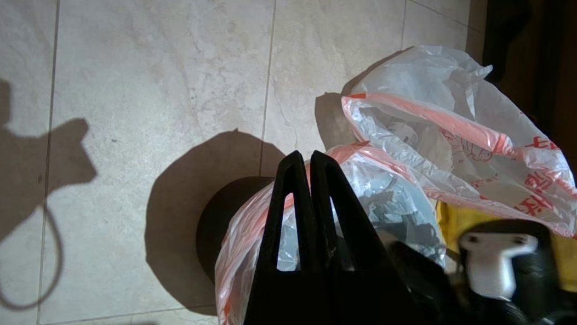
- Pick the farther one: point <18, 199> or point <132, 240>.
- It would be point <132, 240>.
- What's the camera depth reading for the bin near <214, 230>?
- About 496 mm from the camera.
- Of the two, point <468, 138> and point <290, 106>, which one is farther back?
- It would be point <290, 106>.
